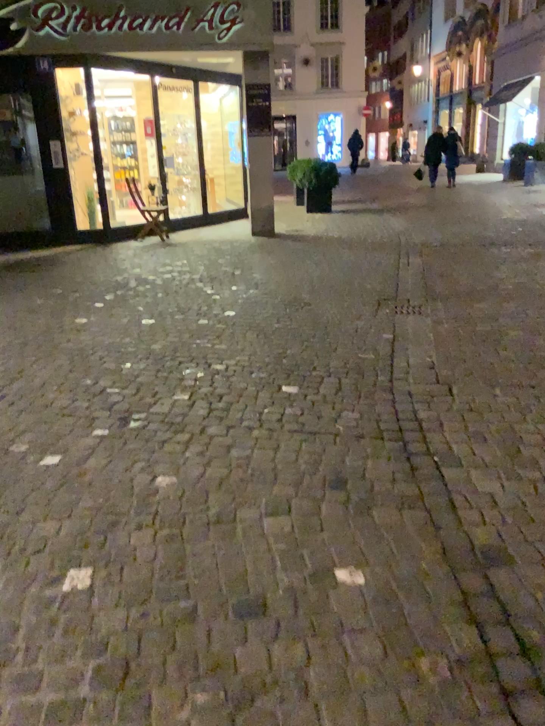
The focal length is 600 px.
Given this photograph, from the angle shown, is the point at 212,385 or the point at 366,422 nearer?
the point at 366,422

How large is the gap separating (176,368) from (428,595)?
2.28 m

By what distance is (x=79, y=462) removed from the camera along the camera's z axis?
261cm

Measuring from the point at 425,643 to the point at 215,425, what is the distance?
1.56m

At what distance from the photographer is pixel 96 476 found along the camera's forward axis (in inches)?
98.3

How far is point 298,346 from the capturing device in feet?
13.6

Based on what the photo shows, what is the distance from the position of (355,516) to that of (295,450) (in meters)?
0.55

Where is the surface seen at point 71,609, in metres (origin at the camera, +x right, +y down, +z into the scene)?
(-0.59, 0.75, 1.78)

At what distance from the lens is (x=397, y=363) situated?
380 cm

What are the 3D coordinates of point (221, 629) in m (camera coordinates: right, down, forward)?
(-0.14, 0.78, 1.71)

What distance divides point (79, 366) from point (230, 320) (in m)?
1.35

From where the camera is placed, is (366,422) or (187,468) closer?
(187,468)

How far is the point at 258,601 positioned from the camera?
1819 millimetres

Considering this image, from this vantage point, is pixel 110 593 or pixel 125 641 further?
pixel 110 593

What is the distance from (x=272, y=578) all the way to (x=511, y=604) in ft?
2.39

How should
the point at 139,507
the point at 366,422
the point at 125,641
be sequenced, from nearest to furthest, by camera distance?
the point at 125,641 → the point at 139,507 → the point at 366,422

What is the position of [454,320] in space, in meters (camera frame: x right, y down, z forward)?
(1.38, -0.26, 4.54)

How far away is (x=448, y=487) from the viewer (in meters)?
2.43

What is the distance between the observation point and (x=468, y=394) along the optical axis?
3.30 m

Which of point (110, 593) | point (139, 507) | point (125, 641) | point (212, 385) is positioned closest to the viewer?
point (125, 641)

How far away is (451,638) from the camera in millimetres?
1682

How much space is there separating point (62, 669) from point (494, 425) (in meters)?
2.17

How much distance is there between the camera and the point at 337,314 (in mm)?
4859
